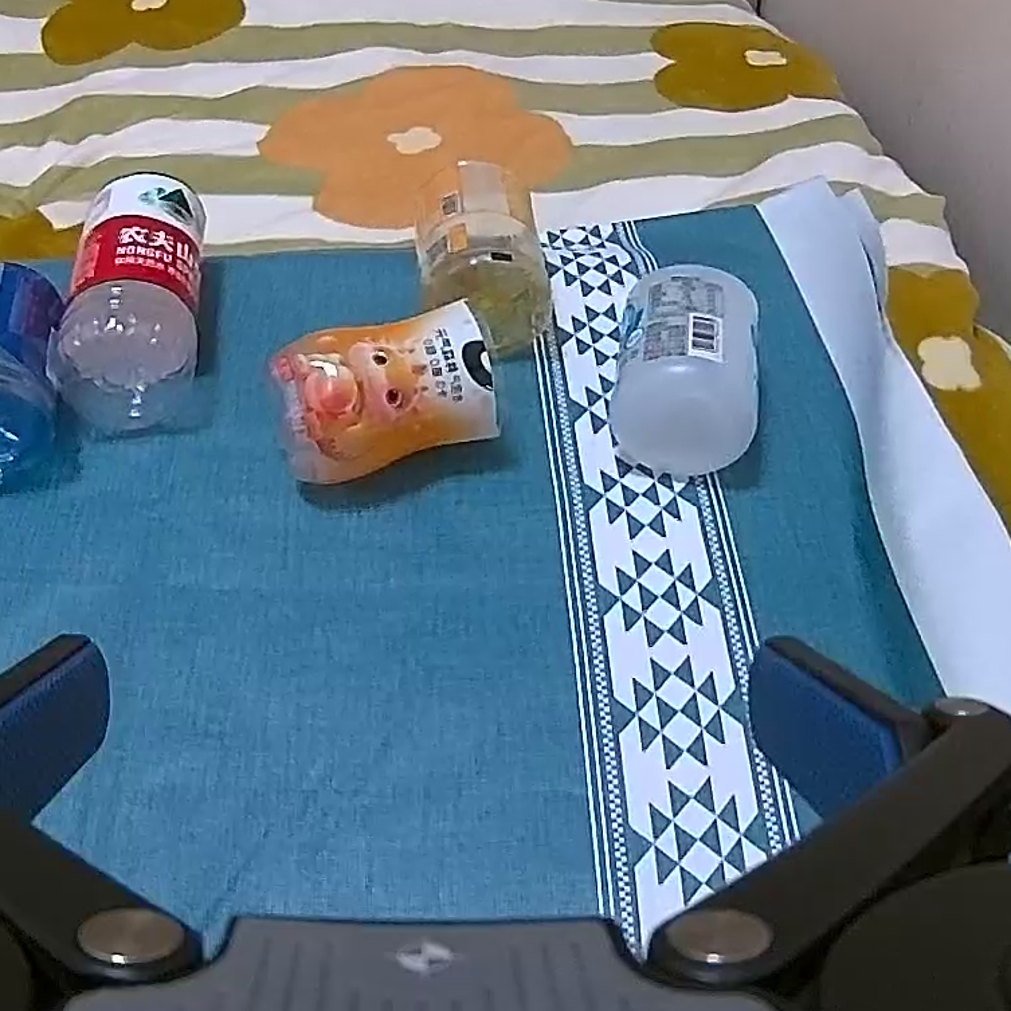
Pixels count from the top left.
Laying a cloth over one half of the frame, left or right, which half leaves the part of the teal cloth seen at (x=341, y=676) uncovered? -> right
Would tapping the teal cloth seen at (x=341, y=676) from the right move it closer to the middle of the image? -> no
